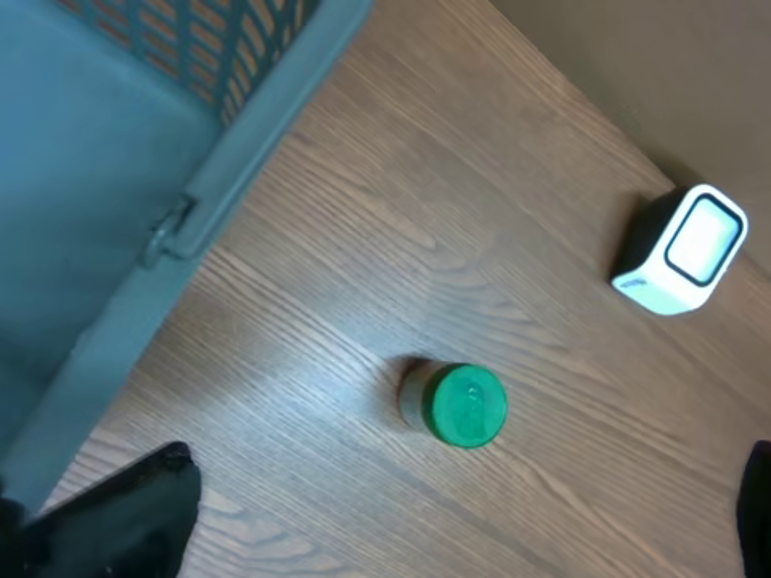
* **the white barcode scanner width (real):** 4.1 inches
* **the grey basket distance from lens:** 15.9 inches
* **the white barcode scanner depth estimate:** 20.8 inches
